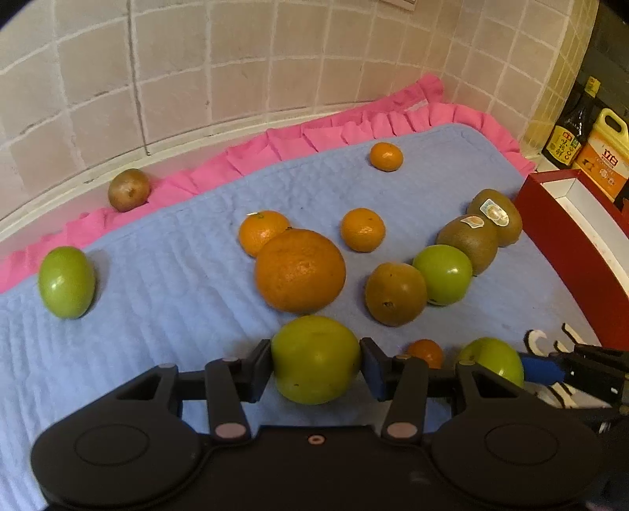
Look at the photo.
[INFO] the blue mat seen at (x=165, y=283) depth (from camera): 19.4 cm.
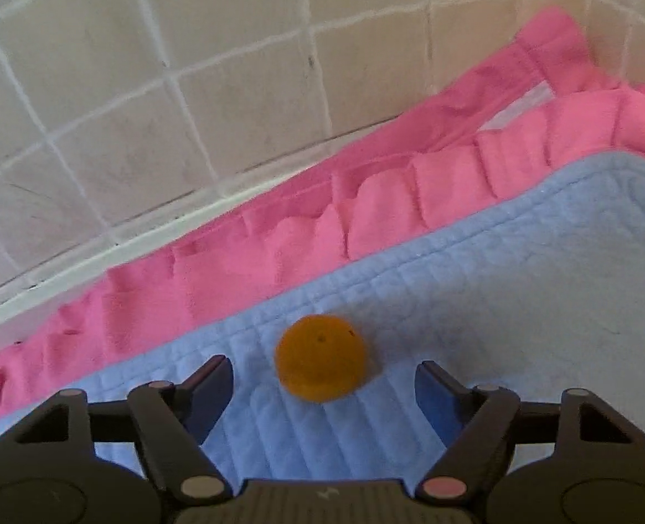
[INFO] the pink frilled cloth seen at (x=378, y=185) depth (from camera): 22.2 cm.
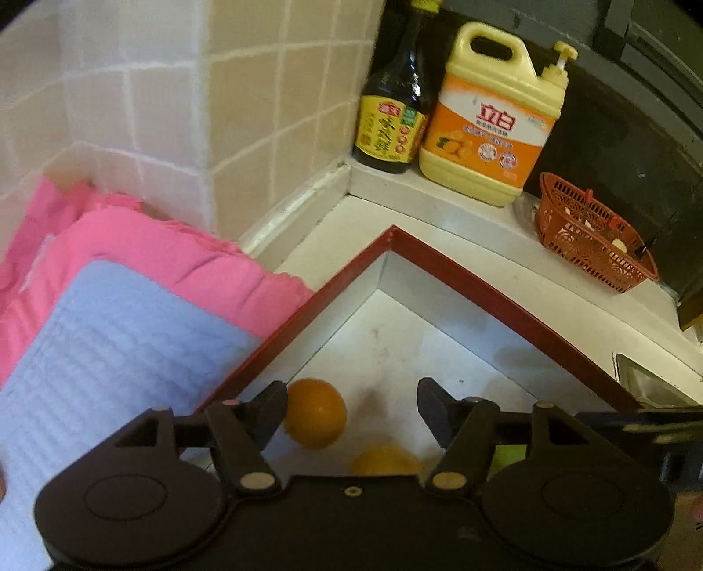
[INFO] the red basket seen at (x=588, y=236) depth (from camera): 31.7 cm.
